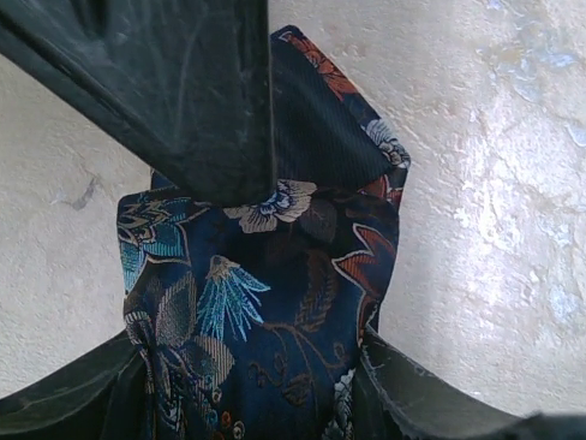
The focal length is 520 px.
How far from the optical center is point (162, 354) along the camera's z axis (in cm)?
9.9

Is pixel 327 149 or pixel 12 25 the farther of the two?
pixel 327 149

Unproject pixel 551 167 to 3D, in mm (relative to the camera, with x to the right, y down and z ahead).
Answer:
(81, -16, 163)

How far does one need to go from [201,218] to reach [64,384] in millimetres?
39

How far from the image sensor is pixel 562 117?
0.166 meters

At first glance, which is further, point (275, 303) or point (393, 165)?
point (393, 165)

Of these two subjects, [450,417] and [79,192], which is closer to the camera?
[450,417]

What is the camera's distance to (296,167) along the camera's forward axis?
149 mm

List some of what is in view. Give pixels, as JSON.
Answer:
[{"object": "navy tie", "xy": [249, 325]}]

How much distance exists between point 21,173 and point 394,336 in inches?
5.04

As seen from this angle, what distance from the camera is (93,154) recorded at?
6.48 inches

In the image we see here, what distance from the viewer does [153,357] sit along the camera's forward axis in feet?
0.321

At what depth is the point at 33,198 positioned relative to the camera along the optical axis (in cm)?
16.3

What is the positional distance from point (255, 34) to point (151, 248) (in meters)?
0.048

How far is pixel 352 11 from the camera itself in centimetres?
17.1

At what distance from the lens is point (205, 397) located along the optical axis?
92 millimetres

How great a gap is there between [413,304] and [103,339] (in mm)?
95

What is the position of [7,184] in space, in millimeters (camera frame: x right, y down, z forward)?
(-91, -11, 163)
